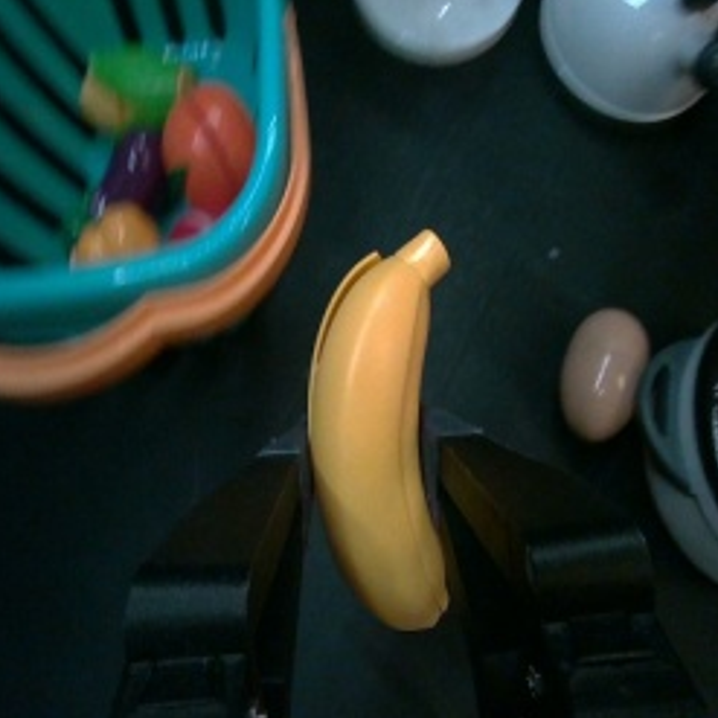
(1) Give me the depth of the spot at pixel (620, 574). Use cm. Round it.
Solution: 7 cm, roughly.
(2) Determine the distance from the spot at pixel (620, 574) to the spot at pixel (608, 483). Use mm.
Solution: Around 188 mm.
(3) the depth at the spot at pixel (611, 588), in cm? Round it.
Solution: Looks like 7 cm.
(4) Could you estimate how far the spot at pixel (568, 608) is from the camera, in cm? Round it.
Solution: Close to 7 cm.
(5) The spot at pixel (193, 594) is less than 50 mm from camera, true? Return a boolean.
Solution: False
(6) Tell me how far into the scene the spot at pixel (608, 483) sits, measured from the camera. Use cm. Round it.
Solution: About 24 cm from the camera.
